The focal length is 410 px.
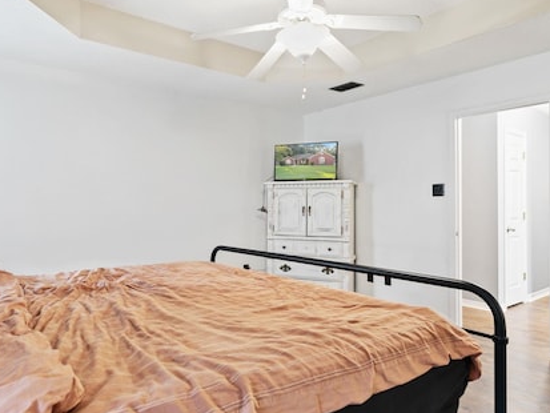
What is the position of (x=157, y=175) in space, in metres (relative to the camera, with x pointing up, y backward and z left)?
(0.30, -3.98, 1.16)

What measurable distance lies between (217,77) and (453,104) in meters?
2.14

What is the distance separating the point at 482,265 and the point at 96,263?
164 inches

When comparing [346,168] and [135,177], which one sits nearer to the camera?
[135,177]

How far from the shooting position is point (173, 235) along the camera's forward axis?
13.3 feet

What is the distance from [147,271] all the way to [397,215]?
283 centimetres

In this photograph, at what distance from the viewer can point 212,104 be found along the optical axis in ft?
14.5

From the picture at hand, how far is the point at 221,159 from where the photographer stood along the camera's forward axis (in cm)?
447

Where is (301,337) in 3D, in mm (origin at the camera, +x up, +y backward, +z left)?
(-388, -1206, -75)

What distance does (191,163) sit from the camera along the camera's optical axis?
423 cm

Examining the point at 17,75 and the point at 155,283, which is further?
the point at 17,75

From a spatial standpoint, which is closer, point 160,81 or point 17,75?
point 17,75

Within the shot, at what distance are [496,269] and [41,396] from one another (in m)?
4.99

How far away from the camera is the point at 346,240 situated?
4249 mm

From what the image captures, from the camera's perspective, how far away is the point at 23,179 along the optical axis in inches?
126

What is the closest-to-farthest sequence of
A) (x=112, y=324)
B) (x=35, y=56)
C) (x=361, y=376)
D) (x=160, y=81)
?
1. (x=361, y=376)
2. (x=112, y=324)
3. (x=35, y=56)
4. (x=160, y=81)

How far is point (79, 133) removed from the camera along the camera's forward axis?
11.5ft

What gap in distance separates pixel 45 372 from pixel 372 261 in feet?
13.3

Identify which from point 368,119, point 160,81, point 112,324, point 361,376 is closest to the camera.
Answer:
point 361,376

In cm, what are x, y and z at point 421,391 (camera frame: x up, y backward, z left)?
(-58, -131, -45)

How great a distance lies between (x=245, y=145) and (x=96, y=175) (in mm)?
1708

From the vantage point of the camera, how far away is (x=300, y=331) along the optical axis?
127 centimetres

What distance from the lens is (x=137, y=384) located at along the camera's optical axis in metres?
0.88
